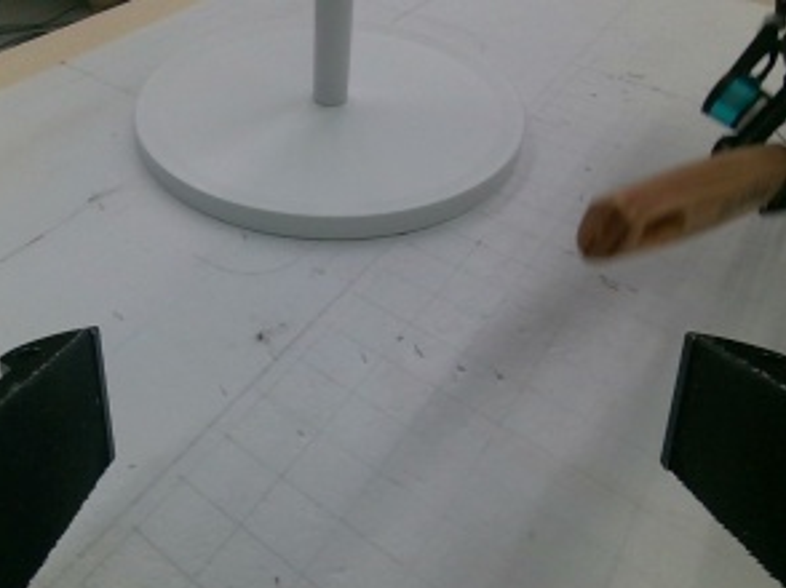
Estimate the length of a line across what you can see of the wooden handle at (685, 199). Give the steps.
Real span ~ 2.2 cm
Edge pixels: (674, 169), (697, 232)
Span in the image = sqrt((697 - 674)**2 + (232 - 169)**2) = 67 px
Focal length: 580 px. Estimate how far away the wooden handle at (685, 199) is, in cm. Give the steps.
Distance from the camera = focal length * real span / span in the image = 580 * 2.2 / 67 = 19.0 cm
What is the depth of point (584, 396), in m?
0.207
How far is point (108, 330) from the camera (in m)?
0.223
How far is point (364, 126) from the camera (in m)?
0.302
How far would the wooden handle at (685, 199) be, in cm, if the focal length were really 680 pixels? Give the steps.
Distance from the camera = focal length * real span / span in the image = 680 * 2.2 / 67 = 22.3 cm
